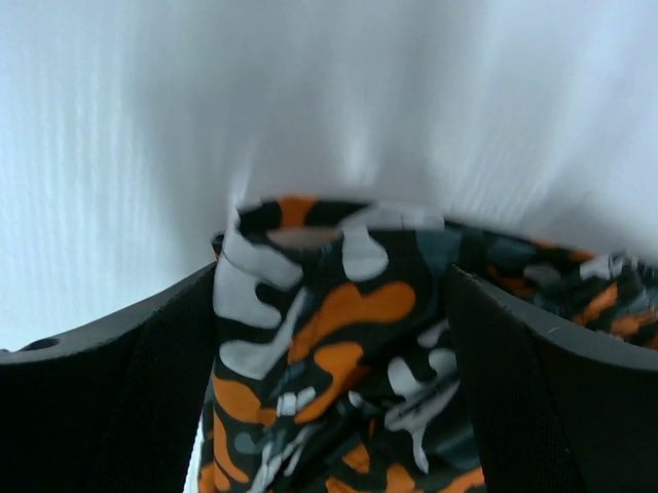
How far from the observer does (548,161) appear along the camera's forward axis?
142 millimetres

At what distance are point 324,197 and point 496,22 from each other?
0.249 feet

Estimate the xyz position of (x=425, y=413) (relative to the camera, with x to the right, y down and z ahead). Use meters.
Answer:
(0.028, 0.064, 0.147)

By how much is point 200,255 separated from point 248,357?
0.132ft

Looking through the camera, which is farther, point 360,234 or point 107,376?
point 360,234

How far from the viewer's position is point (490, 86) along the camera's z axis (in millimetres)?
131

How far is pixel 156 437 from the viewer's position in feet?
0.30

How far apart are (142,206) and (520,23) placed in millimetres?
135

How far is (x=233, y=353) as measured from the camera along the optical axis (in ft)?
0.44

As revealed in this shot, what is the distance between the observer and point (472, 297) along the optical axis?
0.388 feet

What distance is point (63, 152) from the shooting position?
12.5 centimetres

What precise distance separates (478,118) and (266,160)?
72 millimetres

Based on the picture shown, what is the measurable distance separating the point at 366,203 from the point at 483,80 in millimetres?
54

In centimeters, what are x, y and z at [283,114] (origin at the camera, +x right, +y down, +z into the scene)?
(-2.2, -4.0, 12.8)

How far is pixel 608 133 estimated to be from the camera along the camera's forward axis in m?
0.14

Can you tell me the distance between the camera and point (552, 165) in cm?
14.3

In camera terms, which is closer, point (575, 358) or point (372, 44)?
point (575, 358)

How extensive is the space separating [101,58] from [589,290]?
0.18 metres

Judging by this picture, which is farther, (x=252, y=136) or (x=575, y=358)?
(x=252, y=136)

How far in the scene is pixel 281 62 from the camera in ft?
0.40

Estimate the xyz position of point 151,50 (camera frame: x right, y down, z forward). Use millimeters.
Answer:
(-60, -56, 117)
